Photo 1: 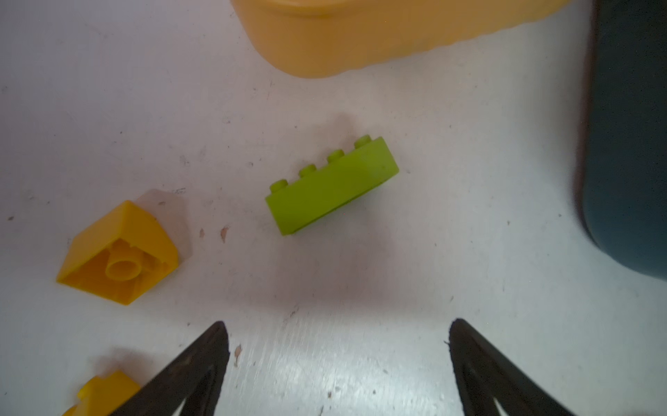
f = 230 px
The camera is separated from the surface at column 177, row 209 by 135 millimetres.
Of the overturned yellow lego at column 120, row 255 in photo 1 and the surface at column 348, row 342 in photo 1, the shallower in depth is the overturned yellow lego at column 120, row 255 in photo 1.
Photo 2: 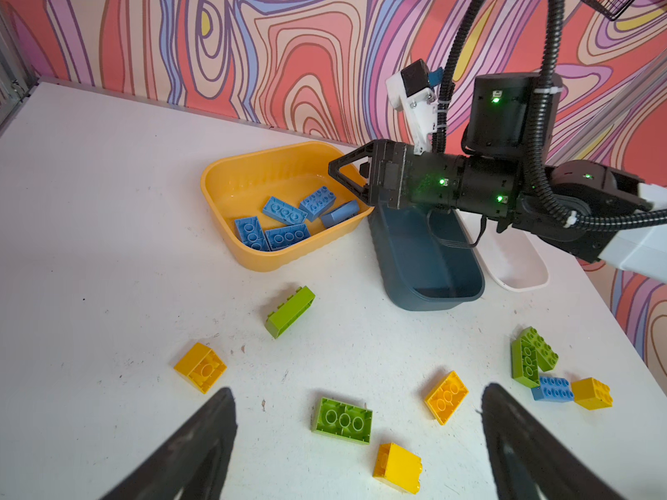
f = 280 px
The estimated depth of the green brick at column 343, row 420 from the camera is 325 millimetres.
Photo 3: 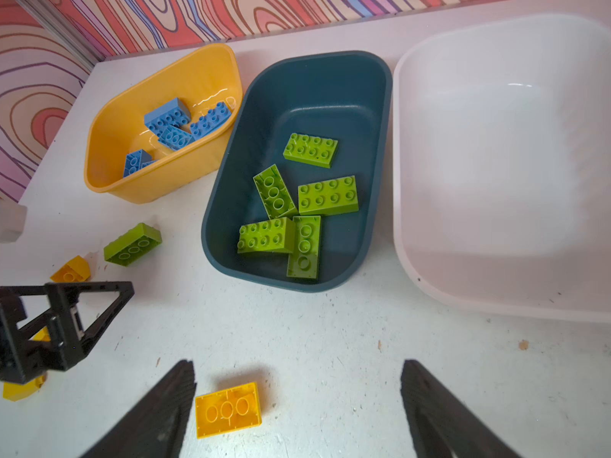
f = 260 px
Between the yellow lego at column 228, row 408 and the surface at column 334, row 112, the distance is 332 millimetres.
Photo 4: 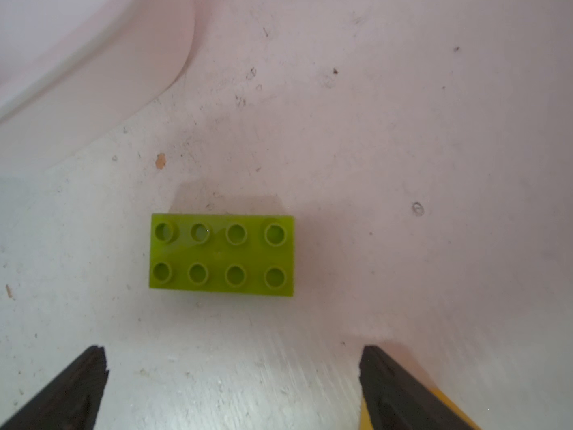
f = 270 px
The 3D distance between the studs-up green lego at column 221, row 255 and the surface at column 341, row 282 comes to 59 millimetres.
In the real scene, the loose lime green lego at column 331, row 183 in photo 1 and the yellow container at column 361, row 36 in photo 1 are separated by 66 millimetres, point to point.
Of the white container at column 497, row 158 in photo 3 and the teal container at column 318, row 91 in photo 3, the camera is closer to the white container.
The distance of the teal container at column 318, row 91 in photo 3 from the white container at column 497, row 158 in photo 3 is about 209 millimetres.
